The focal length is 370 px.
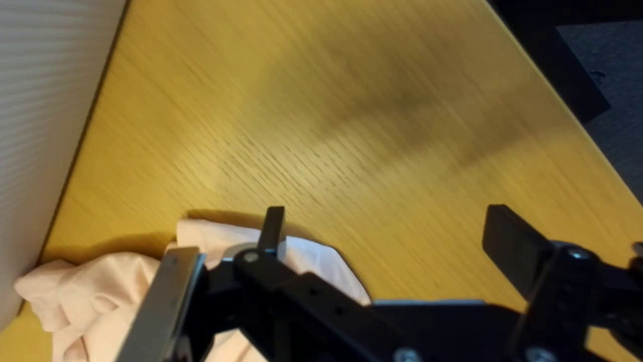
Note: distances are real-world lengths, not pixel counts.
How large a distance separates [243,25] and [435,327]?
0.18m

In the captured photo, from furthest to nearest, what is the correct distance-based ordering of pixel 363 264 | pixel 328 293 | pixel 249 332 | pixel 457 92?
pixel 363 264, pixel 457 92, pixel 249 332, pixel 328 293

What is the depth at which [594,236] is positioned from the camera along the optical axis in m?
0.22

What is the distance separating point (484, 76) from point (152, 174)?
0.21m

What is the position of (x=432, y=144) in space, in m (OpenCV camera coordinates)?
(0.063, -0.022, 0.212)

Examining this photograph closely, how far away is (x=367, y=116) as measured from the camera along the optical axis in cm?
21.2

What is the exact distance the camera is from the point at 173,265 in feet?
0.35

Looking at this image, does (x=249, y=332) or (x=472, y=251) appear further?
(x=472, y=251)

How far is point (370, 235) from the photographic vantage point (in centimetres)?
23.9

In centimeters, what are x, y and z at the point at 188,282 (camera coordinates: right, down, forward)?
(-3.6, 2.8, 10.1)

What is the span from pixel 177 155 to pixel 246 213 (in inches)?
2.32

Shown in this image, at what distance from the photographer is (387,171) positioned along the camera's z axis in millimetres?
222

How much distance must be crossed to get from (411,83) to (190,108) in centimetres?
13.3

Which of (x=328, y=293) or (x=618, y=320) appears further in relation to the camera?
(x=618, y=320)

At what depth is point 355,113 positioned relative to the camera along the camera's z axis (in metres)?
0.21

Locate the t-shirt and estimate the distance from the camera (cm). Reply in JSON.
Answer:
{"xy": [115, 281], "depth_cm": 25.2}

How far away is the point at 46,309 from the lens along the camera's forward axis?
27.5cm

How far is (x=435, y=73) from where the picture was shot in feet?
0.66
